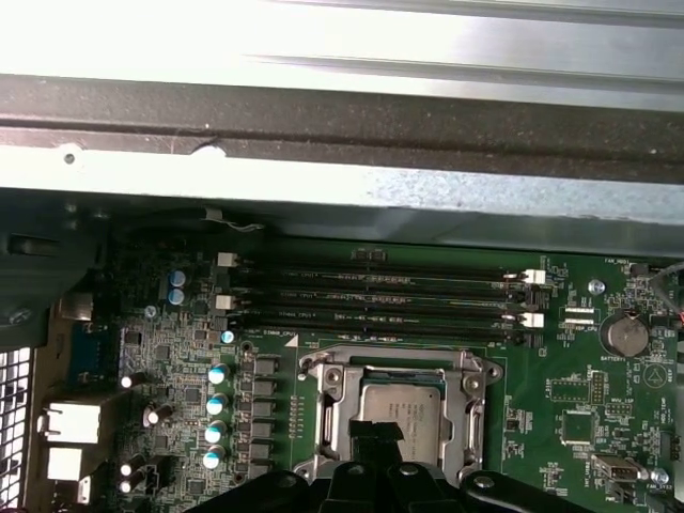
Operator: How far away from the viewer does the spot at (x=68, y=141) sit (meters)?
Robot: About 0.069 m
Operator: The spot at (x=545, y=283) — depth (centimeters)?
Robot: About 21.8 cm
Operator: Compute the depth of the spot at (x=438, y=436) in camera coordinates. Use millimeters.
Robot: About 207 mm
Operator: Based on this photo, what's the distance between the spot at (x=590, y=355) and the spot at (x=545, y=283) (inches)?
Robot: About 1.7 in
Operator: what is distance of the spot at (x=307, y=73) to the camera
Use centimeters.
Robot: About 24.6 cm
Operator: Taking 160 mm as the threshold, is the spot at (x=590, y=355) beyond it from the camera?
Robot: Yes
